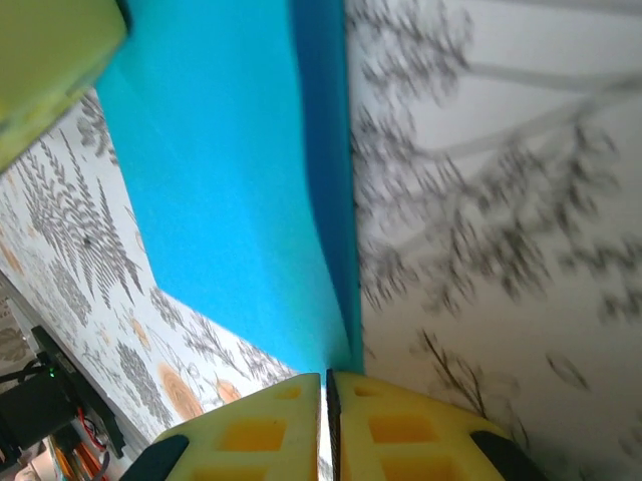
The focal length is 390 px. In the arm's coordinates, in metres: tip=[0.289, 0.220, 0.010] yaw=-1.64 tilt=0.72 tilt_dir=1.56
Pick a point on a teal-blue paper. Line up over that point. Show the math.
Teal-blue paper: pixel (202, 90)
Going straight down, the gripper lands at: (334, 384)
Error right in the picture ≈ -0.034 m
Error up in the picture ≈ 0.065 m
Picture right, in the arm's axes = (cos(yaw), sin(yaw)) = (cos(-1.64), sin(-1.64)) = (-0.069, -0.998)
Picture up, in the arm's axes = (-sin(yaw), cos(yaw)) = (0.998, -0.069)
Move = error right × picture right + error up × picture up = -0.034 × (-0.069, -0.998) + 0.065 × (0.998, -0.069) = (0.067, 0.029) m
Target = tip + move = (0.289, 0.220) + (0.067, 0.029) = (0.356, 0.249) m
Distance to move = √(0.067² + 0.029²) = 0.073 m
Lined up before the move (within 0.02 m)? 0.073 ≥ 0.02, so no
